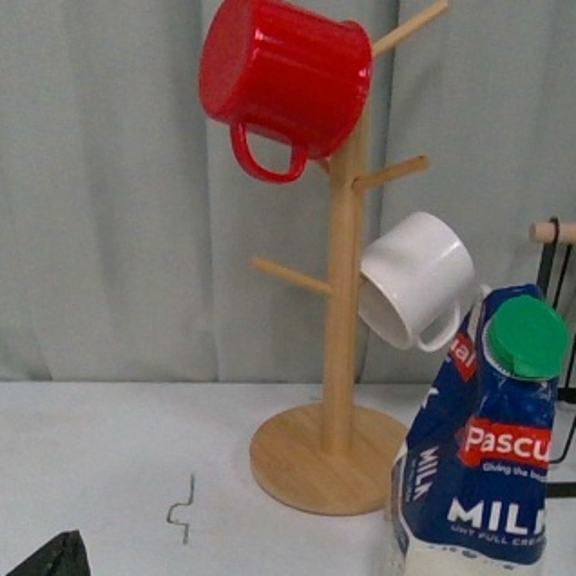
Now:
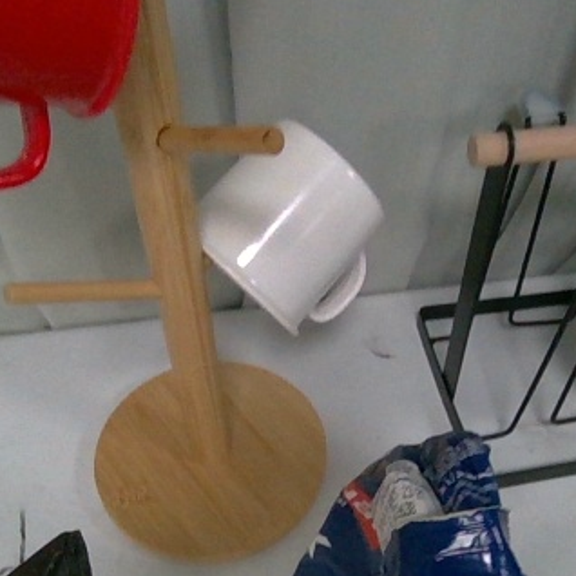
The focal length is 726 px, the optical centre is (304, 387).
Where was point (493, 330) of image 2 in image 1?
hidden
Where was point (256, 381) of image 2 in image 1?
[371, 415]
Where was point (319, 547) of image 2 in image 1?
[430, 396]
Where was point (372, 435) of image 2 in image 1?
hidden
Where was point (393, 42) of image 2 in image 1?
[485, 178]
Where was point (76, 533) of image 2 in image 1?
on the gripper
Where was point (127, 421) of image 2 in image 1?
[275, 427]
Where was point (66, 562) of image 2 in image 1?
on the gripper
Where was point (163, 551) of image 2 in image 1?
[298, 498]
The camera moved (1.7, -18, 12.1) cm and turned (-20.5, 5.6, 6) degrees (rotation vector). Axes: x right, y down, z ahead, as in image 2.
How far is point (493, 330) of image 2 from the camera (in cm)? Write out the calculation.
In image 1: hidden, so can't triangulate
Estimated depth ≈ 46.6 cm
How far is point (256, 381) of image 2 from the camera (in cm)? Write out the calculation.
In image 1: (371, 415)
Lens distortion: small
With the camera's turn undone = (371, 415) rotated by (20.5, -5.6, -6) degrees = (289, 144)
Parallax in y = 144 - 381 = -237 px
Pixels from centre = 144 - 387 = -243 px
Depth = (focal length * move down - pixels from centre * move ahead) / parallax = (726 * (-18) - (-243) * 12.1) / (-237) = (-13068 - (-2940.3)) / (-237) = -10127.7 / (-237) = 42.7 cm
